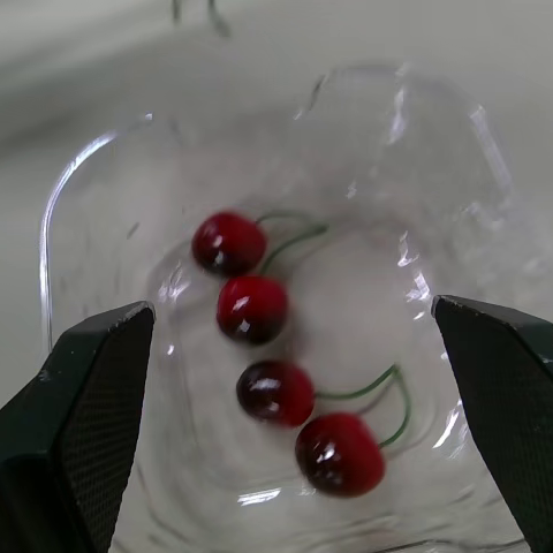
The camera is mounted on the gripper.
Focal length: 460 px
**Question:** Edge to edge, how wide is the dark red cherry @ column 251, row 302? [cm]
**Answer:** roughly 2.7 centimetres

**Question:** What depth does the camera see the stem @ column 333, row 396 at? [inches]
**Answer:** roughly 7.5 inches

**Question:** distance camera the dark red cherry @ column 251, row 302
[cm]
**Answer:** roughly 17.9 centimetres

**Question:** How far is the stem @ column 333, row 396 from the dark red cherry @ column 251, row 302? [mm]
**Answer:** roughly 54 millimetres

